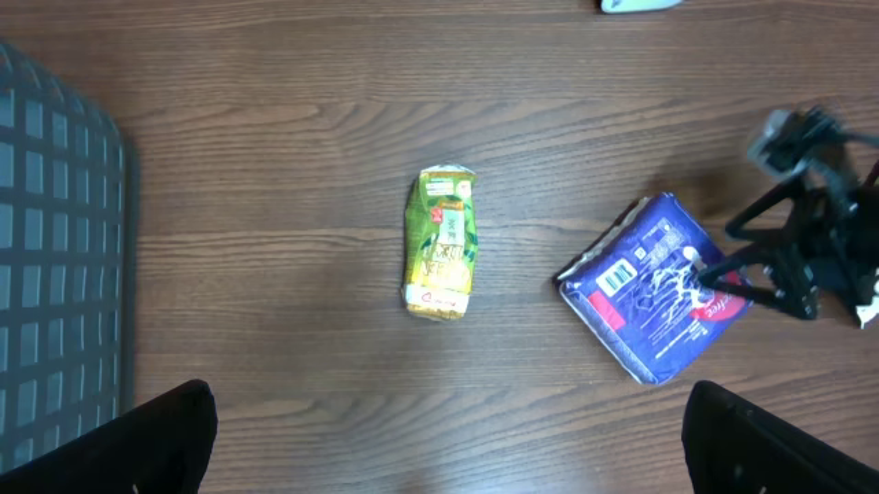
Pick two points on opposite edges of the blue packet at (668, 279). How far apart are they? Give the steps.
Physical size ≈ 12.9 cm
Edge pixels: (600, 341), (710, 242)
Size in pixels = sqrt((710 - 600)^2 + (341 - 242)^2) = 148 px
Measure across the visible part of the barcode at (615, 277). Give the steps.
Physical size ≈ 3.2 cm
Edge pixels: (602, 289), (630, 265)
Size in pixels = sqrt((630 - 602)^2 + (289 - 265)^2) = 37 px
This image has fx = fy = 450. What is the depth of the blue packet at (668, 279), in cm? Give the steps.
Distance from the camera = focal length * physical size / size in pixels = 450 * 12.9 / 148 = 39.2 cm
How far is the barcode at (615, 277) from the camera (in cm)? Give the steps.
Distance from the camera = focal length * physical size / size in pixels = 450 * 3.2 / 37 = 38.9 cm
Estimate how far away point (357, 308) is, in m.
0.430
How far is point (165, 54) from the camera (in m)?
0.433
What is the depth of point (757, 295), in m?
0.336
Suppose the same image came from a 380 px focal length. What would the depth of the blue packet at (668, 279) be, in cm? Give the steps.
Distance from the camera = focal length * physical size / size in pixels = 380 * 12.9 / 148 = 33.1 cm
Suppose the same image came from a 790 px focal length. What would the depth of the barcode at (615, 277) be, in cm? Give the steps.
Distance from the camera = focal length * physical size / size in pixels = 790 * 3.2 / 37 = 68.3 cm
